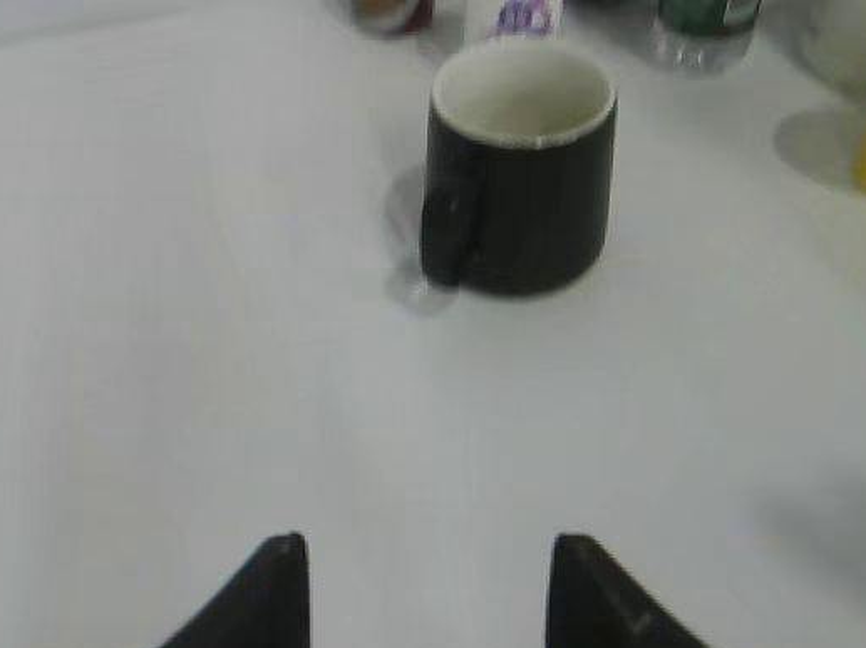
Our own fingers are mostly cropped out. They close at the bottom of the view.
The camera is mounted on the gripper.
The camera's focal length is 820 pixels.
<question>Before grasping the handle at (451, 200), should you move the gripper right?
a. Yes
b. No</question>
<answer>a</answer>
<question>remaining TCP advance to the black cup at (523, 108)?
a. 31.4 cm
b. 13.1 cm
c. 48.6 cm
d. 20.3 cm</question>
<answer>a</answer>
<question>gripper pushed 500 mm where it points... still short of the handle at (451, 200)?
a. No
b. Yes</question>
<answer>a</answer>
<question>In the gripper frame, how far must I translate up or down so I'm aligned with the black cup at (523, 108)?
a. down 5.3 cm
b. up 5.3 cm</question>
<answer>b</answer>
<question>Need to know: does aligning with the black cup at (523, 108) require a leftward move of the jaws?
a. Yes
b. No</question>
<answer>b</answer>
